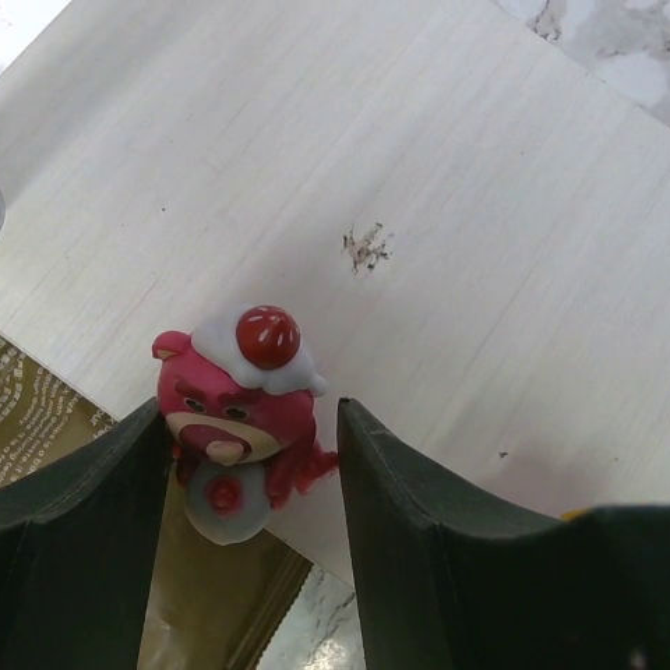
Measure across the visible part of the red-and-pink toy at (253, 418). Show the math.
Physical size ≈ 3.5 cm
Edges: (175, 439), (312, 403)
Apparent size = √((312 − 175)² + (439 − 403)²) = 142 px
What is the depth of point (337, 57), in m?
0.190
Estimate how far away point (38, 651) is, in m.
0.069
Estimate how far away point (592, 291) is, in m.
0.186
